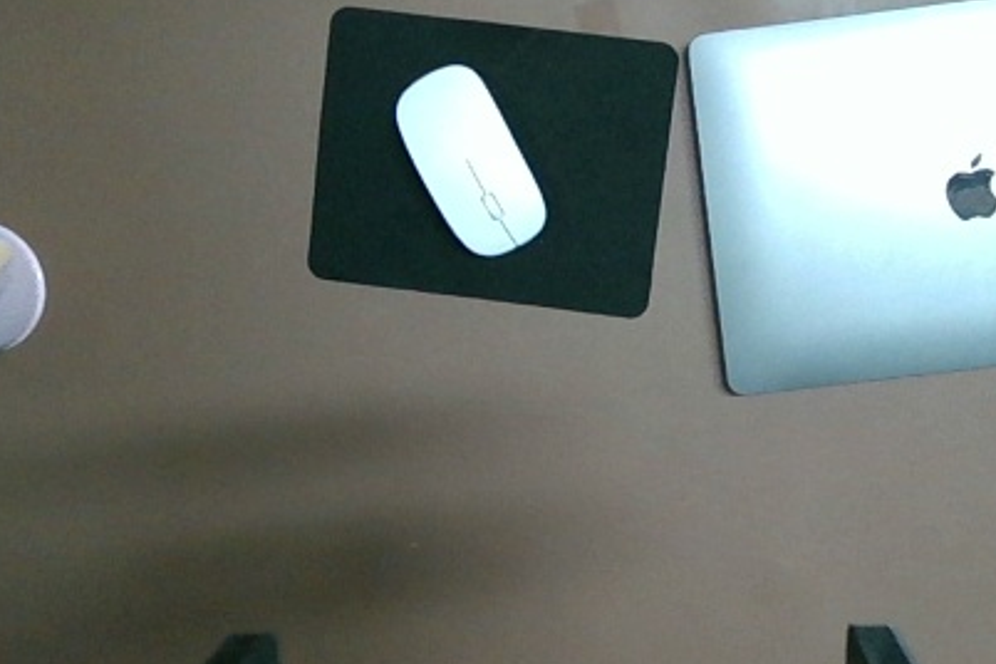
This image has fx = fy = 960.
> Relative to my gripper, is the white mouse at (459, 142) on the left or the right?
Hmm, left.
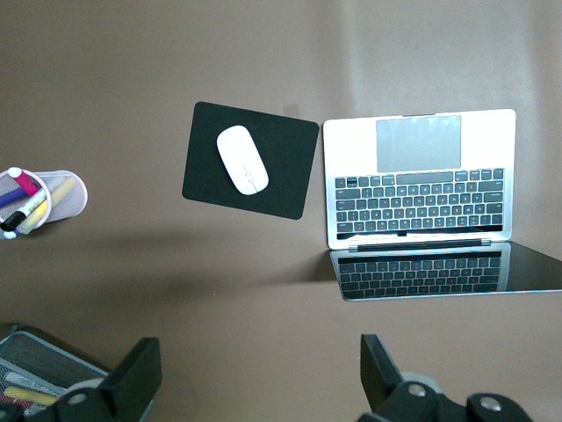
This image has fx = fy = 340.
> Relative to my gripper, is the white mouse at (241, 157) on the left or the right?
Hmm, left.
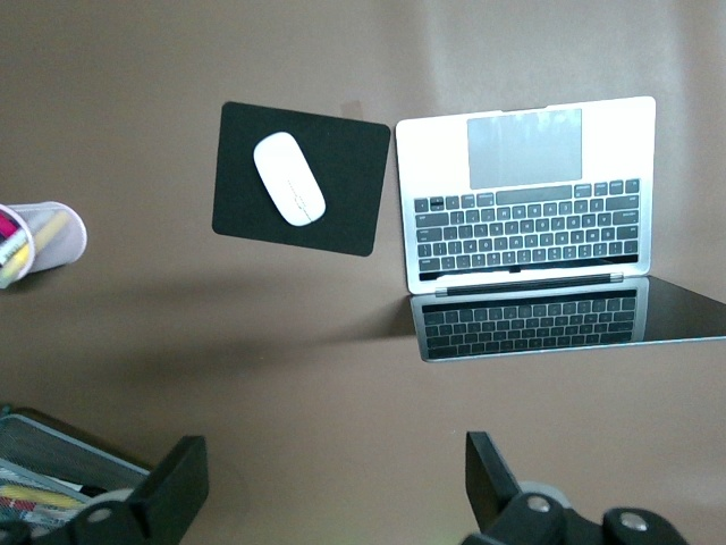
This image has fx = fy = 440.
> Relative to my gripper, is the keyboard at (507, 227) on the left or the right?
Hmm, right.
